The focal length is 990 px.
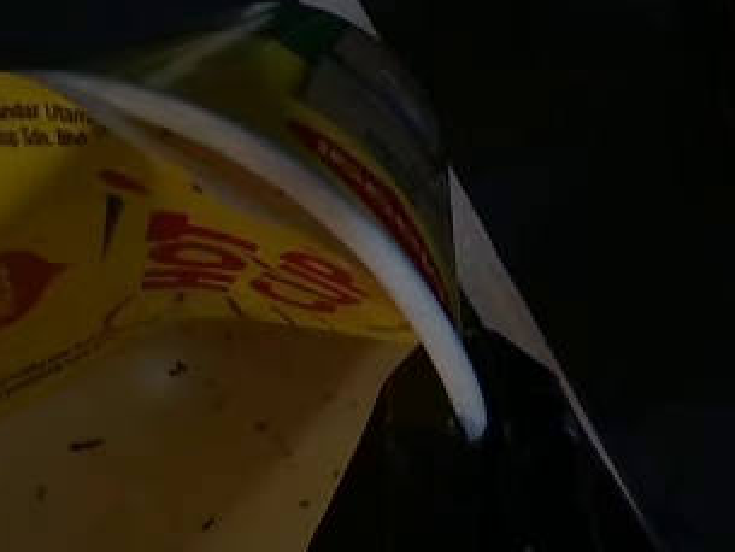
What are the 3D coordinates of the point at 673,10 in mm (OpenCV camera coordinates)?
(173, -150, 547)

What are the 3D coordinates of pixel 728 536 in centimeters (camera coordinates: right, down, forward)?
(24.3, 17.5, 65.4)

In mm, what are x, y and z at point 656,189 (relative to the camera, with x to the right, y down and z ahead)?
(174, -52, 585)

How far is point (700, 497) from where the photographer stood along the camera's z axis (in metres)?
0.649

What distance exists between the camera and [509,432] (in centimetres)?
7.6

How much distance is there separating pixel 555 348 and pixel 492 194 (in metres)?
0.109

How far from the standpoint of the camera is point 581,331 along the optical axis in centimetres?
62.6

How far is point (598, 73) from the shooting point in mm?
567

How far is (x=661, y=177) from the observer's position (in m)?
0.582

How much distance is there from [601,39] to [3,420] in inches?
19.56

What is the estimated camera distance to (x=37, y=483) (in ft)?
0.409

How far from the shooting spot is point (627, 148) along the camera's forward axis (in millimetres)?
580

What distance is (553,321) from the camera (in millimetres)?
626

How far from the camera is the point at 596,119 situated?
576 millimetres
